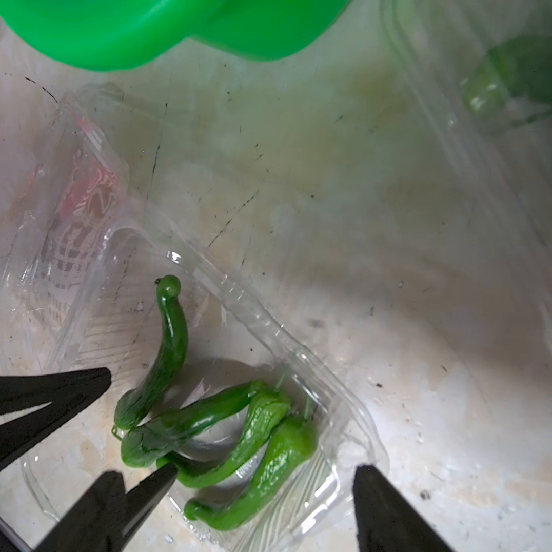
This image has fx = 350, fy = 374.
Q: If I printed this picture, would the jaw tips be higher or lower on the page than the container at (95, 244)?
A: Lower.
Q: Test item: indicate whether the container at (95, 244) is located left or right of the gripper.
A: Left.
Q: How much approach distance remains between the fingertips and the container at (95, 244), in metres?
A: Roughly 0.165 metres.
